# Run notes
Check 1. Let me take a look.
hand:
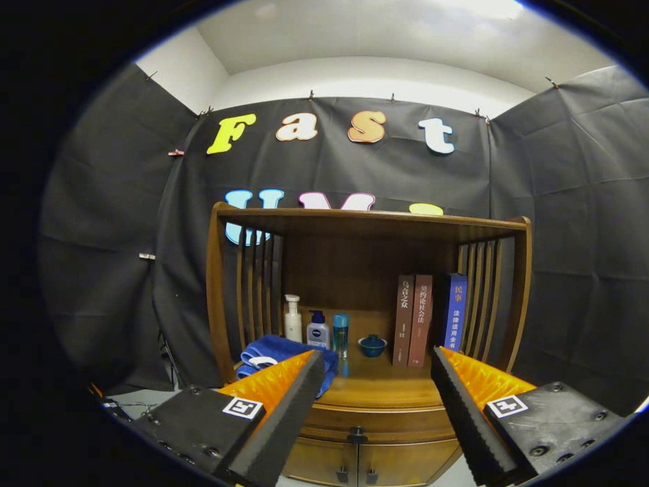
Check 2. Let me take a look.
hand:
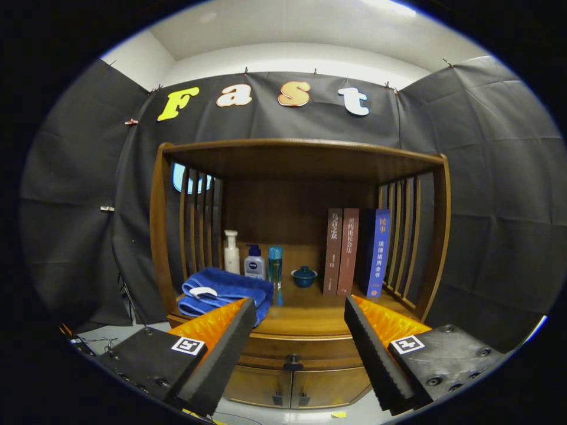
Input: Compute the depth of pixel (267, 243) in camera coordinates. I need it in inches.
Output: The depth is 24.8 in.
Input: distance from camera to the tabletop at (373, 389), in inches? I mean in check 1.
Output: I'd estimate 14.6 in.
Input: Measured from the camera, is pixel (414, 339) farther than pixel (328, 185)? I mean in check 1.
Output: no
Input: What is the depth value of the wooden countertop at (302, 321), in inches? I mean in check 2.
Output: 13.0 in, roughly.
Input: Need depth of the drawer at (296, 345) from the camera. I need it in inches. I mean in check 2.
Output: About 10.5 in.
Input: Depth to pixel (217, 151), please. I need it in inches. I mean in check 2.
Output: About 12.5 in.
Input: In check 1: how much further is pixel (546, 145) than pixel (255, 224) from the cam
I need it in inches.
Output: Pixel (546, 145) sits 4.0 in further back.
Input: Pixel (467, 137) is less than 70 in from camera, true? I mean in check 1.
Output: yes
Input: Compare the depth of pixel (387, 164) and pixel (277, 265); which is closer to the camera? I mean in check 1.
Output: The closer one is pixel (277, 265).
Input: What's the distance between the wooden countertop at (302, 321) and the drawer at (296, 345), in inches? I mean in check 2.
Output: It comes to 2.7 in.
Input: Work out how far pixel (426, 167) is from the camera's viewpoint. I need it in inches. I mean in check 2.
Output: Maybe 11.7 in.
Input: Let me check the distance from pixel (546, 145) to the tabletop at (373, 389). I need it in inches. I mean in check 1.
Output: ~48.6 in
